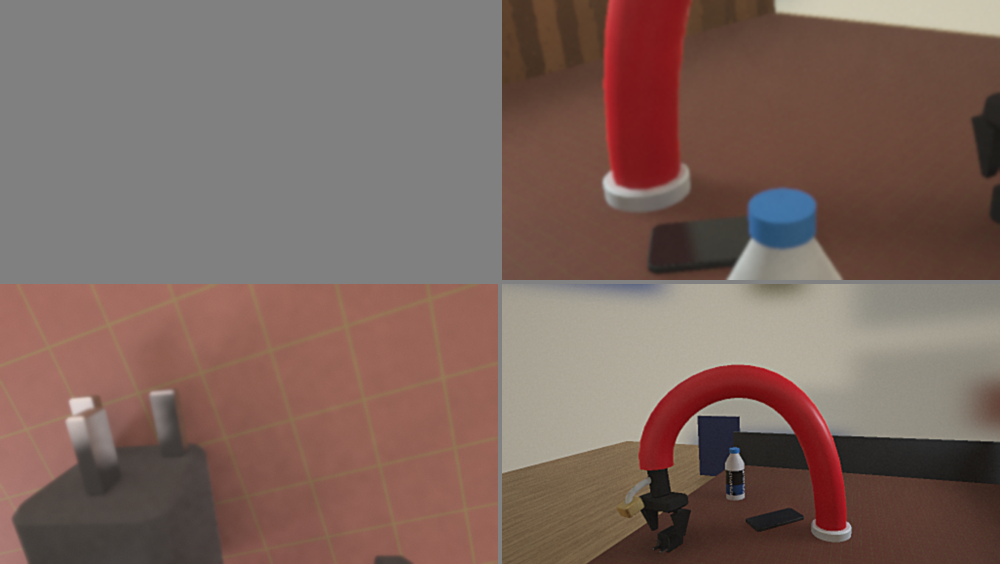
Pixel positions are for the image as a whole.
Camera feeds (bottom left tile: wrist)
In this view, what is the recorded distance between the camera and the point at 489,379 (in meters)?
0.085

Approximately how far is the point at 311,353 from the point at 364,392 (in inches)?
0.69

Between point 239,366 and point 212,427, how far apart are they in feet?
0.065

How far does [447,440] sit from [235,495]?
6.2 cm

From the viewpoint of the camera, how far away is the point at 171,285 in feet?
0.285

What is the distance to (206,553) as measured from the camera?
0.088 metres

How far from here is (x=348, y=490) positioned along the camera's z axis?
9.9 centimetres

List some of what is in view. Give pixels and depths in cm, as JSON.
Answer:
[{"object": "charger", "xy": [127, 502], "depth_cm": 6.9}]

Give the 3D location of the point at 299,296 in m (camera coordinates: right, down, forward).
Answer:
(0.012, -0.032, 0.084)

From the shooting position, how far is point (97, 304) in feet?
0.297

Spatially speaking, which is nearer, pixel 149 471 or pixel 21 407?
pixel 149 471

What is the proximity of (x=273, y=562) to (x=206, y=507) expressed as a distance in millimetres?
36

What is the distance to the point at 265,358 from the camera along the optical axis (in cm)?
9.0

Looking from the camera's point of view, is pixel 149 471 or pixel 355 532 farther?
pixel 355 532

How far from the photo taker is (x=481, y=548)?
0.100 metres

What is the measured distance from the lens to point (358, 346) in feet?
0.283

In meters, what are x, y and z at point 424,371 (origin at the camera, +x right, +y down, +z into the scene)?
(0.045, -0.013, 0.086)
